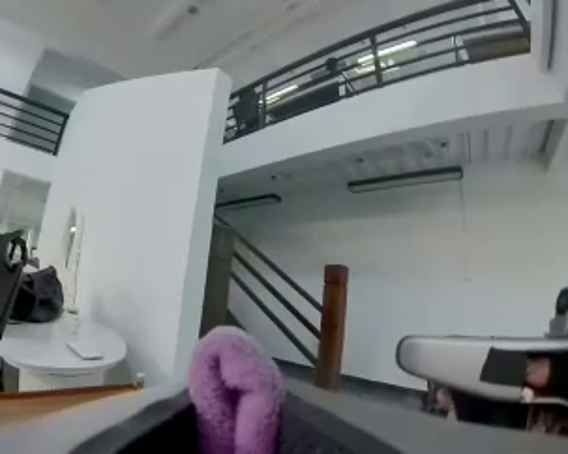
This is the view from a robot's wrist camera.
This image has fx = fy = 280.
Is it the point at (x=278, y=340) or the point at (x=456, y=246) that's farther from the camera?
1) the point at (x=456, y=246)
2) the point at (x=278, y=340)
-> 2
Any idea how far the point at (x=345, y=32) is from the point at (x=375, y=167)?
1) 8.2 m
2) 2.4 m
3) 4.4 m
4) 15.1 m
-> 2
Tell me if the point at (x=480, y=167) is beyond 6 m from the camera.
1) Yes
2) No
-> 2
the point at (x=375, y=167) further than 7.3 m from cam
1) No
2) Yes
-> 1
